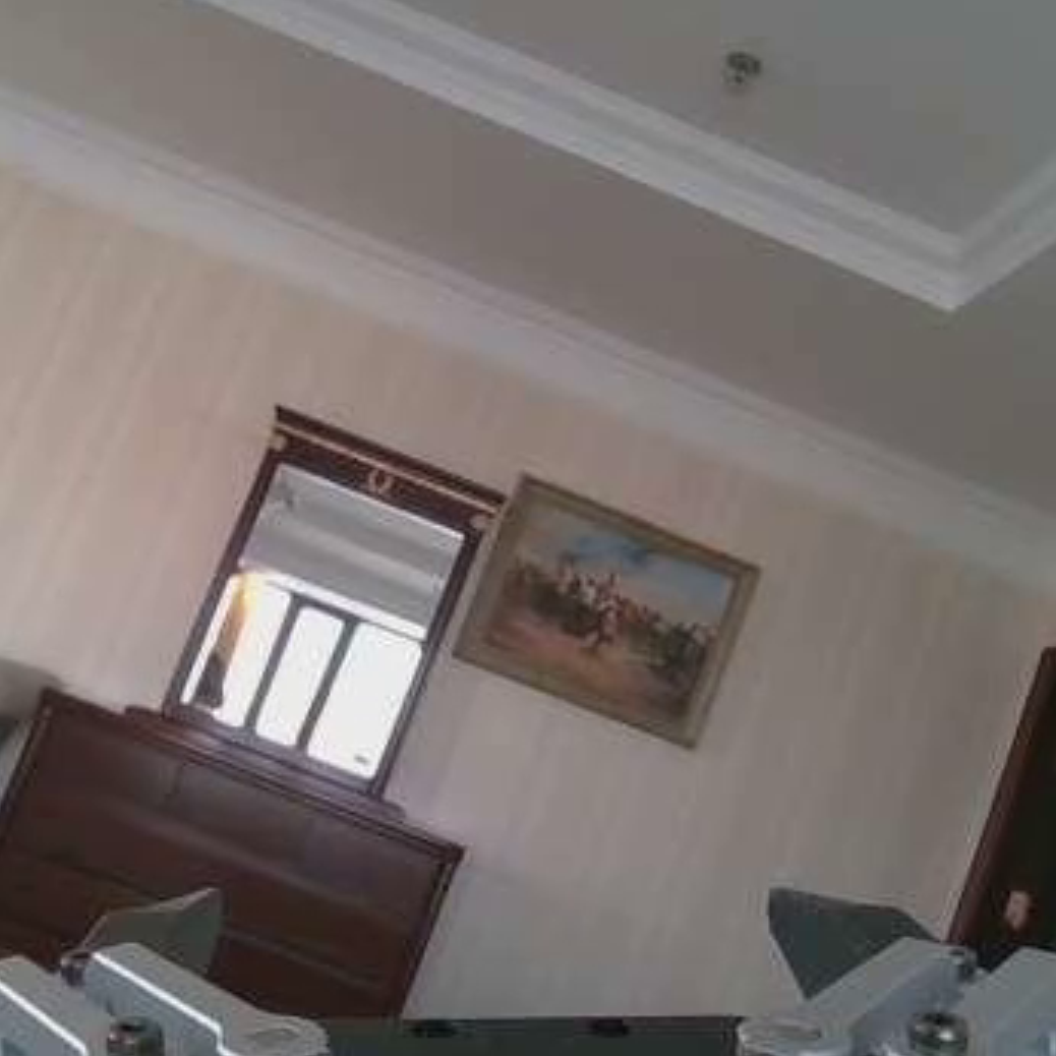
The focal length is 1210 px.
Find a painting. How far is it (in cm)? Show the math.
Position in the image: (614, 614)
Edge pixels: (486, 564), (728, 658)
Size in the image = √((728 - 486)² + (658 - 564)²) = 260 px
True size ≈ 81.2 cm
Depth = focal length × true size / size in the image = 1210 × 81.2 / 260 = 377.9 cm
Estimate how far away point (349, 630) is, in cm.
364.9
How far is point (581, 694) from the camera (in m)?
3.719
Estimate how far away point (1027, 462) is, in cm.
353.5
